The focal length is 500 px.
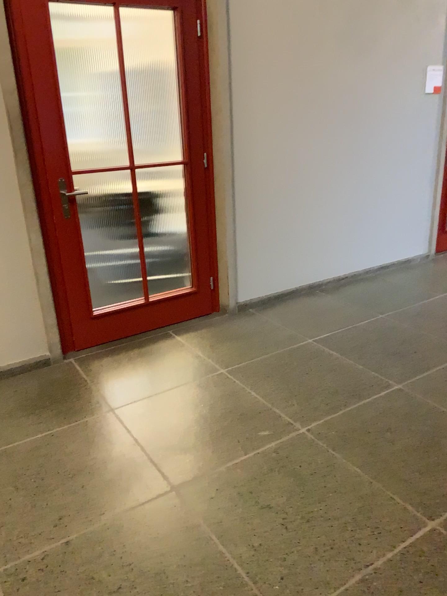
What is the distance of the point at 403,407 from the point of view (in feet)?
7.95

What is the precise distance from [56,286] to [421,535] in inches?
89.3

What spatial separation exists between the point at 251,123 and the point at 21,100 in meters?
1.48

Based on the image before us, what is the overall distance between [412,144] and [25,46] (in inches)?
125

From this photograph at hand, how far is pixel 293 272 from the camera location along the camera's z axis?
3926mm

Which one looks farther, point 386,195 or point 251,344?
point 386,195

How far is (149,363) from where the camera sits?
2.95 m

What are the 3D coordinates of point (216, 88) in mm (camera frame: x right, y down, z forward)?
(-38, -1299, 3170)

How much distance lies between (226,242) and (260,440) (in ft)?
5.28

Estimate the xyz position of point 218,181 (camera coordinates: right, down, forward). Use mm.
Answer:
(-25, -742, 3344)

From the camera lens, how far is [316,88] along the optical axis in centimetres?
357

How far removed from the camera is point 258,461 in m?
2.10

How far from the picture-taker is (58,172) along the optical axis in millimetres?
2791

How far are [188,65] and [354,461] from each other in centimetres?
249

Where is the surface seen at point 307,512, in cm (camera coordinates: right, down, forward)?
(31, 81, 182)

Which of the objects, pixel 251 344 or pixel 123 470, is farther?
pixel 251 344

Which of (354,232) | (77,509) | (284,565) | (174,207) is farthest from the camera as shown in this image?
(174,207)

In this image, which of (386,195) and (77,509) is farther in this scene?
(386,195)

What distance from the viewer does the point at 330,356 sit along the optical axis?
2969mm

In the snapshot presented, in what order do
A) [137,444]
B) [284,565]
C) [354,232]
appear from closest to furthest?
[284,565], [137,444], [354,232]

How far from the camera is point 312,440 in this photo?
222 cm

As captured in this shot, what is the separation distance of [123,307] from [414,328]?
1.93 metres

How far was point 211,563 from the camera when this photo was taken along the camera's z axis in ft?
5.34
